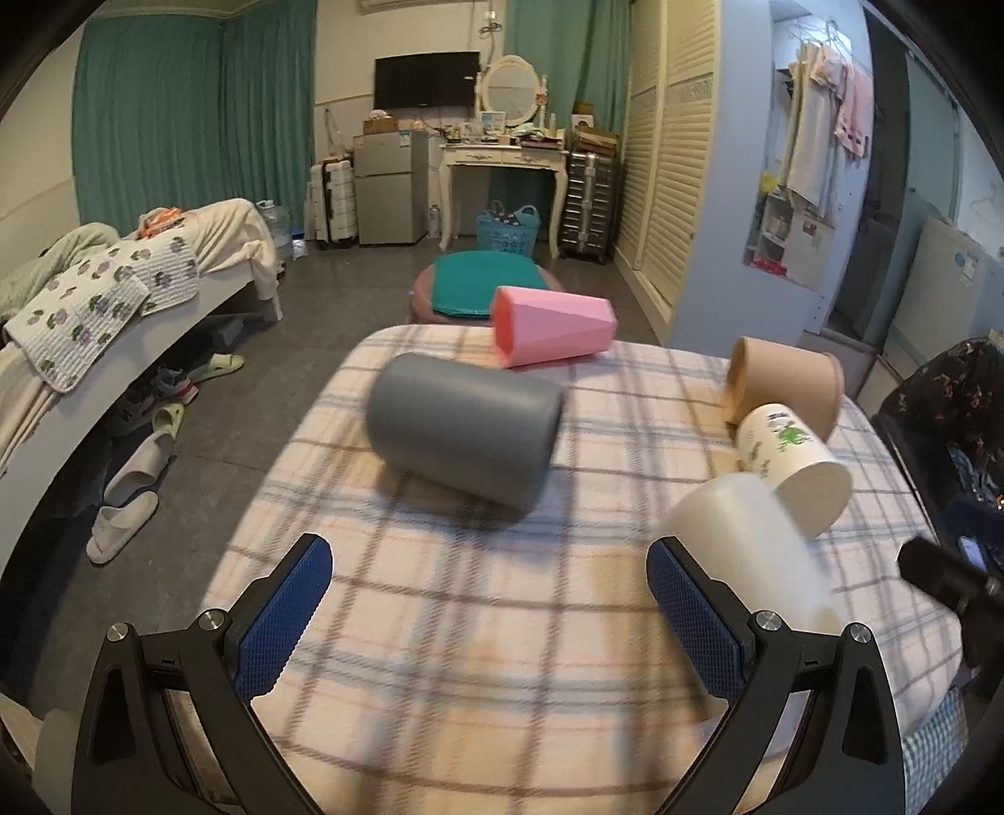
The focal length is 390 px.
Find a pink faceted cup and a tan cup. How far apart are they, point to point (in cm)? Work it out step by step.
Pink faceted cup: pixel (553, 333), depth ~ 30.0 cm
Tan cup: pixel (785, 386), depth ~ 22.2 cm
Difference in the image plane ~ 17.4 cm
Depth difference = 30.0 - 22.2 = 7.8 cm
Distance = sqrt(difference in the image plane**2 + depth difference**2) = sqrt(17.4**2 + 7.8**2) = 19.1 cm
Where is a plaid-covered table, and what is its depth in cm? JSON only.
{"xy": [477, 640], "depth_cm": 15.9}
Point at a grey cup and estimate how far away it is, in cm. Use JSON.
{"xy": [465, 430], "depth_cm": 18.3}
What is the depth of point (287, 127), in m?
2.079
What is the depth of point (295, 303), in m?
1.662
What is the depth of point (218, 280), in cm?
105.1
